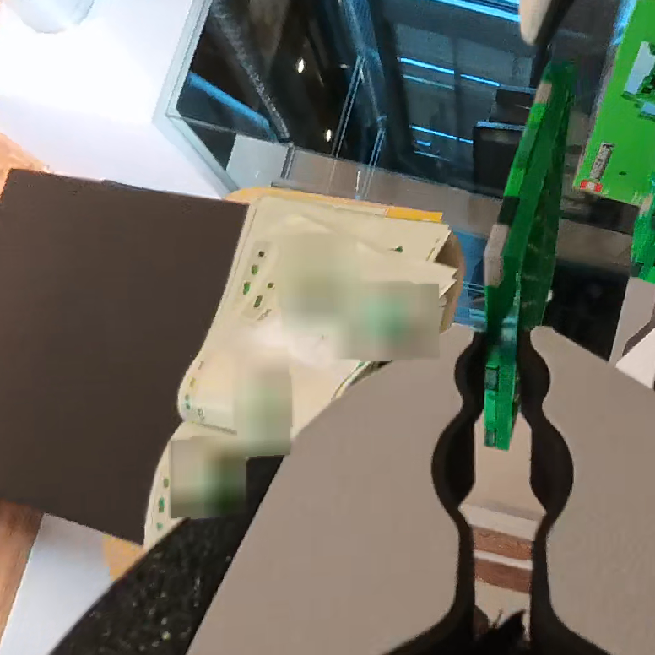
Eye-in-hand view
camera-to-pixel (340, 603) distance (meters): 0.07
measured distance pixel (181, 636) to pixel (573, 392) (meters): 0.06
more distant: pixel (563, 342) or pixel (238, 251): pixel (238, 251)
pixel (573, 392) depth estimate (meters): 0.10
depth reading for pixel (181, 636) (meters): 0.07
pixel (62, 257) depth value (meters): 0.69
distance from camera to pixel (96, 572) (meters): 4.08
